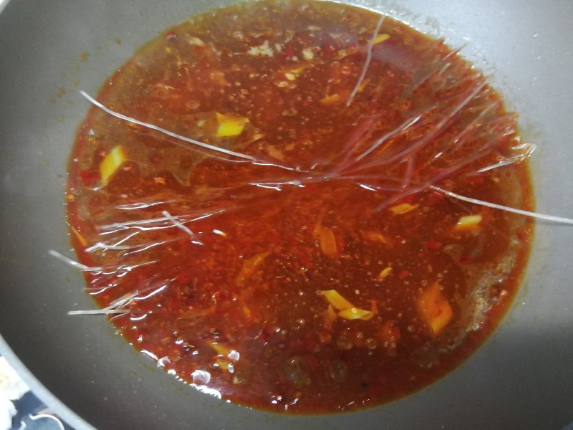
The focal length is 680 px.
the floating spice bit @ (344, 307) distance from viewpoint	31 centimetres
